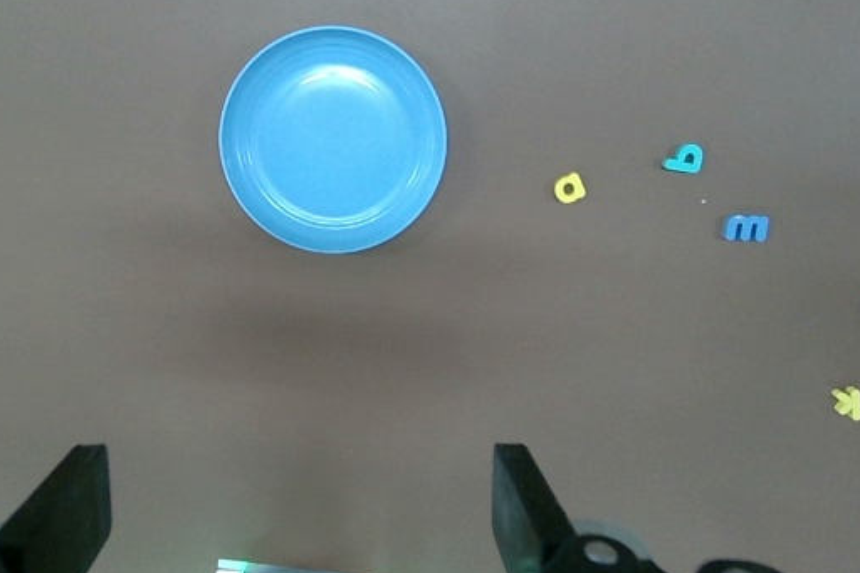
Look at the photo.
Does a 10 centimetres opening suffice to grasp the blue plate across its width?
No.
